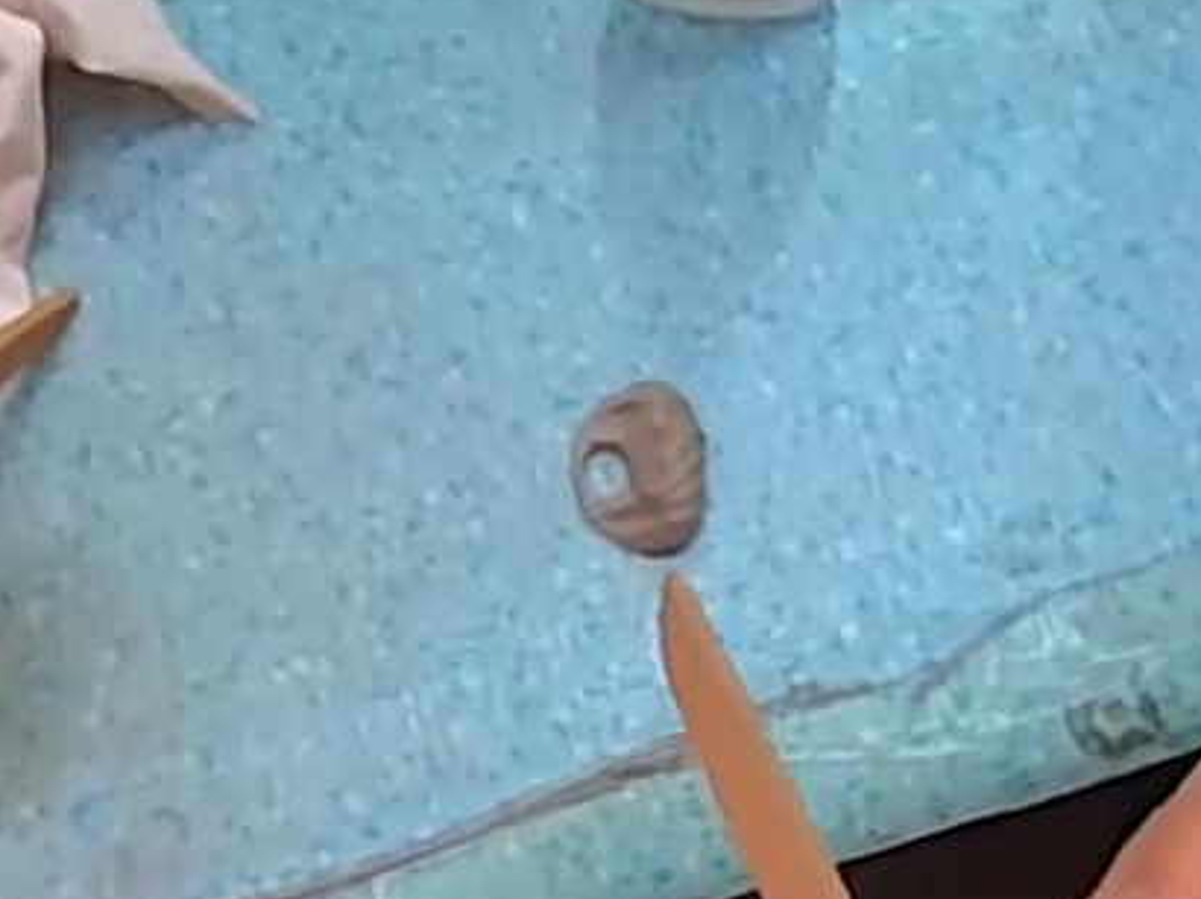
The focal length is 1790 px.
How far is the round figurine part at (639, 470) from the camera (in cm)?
25.6
